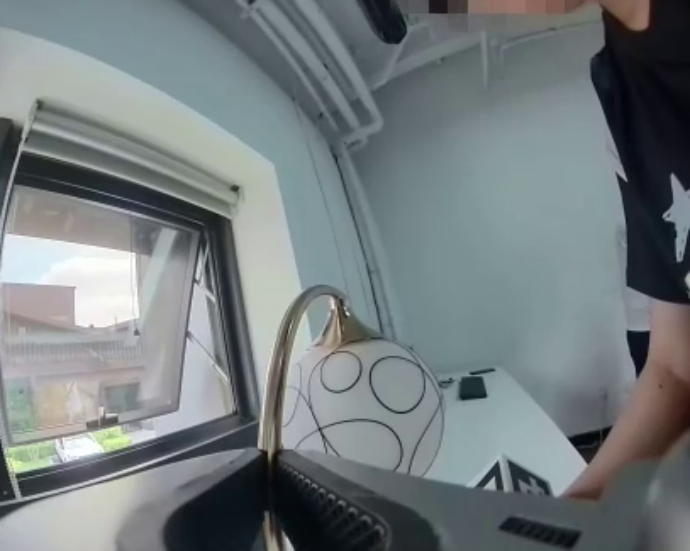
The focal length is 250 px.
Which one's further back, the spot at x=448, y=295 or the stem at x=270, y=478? spot at x=448, y=295
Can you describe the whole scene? A room with pale walls and pipes near the ceiling has an open, dark-framed window on the left, with buildings and greenery outside. In the middle, a curved metal neck holds a round white lampshade with dark looping lines, in front of a white table with a few small dark items on it. Someone in a dark top with a white star stands at the right, only partly in view.
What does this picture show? It shows a lamp with a round white shade and a curved metal neck in a room, with an open window on the left and part of a person on the right.
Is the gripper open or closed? It's not clear from this view.
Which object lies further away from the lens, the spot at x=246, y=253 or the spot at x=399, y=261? spot at x=399, y=261
